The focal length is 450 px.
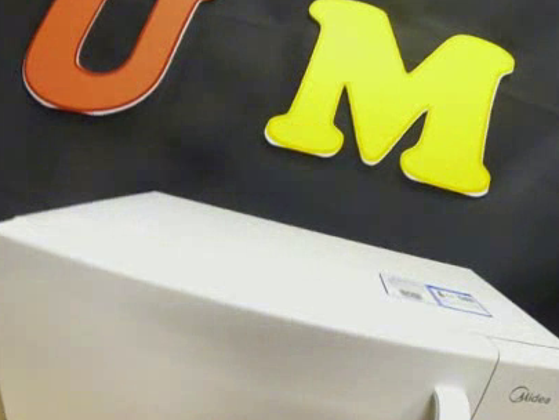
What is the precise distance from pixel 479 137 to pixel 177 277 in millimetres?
524

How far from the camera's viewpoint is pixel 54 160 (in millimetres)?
611

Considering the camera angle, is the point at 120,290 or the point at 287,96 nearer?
the point at 120,290

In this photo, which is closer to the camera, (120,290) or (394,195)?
(120,290)

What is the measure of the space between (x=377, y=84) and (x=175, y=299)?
501mm

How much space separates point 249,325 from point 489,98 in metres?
0.559

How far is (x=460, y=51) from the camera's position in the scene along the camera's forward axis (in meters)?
0.598

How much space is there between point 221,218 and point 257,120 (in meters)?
0.223

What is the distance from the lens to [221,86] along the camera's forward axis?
2.005ft

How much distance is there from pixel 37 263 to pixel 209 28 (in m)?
0.510

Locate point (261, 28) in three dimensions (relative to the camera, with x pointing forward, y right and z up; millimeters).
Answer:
(609, -39, 305)

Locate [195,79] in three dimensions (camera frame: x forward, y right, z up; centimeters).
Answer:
(61.1, -12.8, 21.3)

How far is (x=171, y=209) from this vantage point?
446 millimetres

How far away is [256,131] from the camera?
61.4 centimetres

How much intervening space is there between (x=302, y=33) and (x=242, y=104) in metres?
0.150

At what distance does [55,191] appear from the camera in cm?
61.4

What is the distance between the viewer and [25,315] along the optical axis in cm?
23.0

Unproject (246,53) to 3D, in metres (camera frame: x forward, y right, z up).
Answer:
(0.610, -0.057, 0.259)

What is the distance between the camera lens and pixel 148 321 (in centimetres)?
22.3

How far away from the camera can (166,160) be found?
615 millimetres
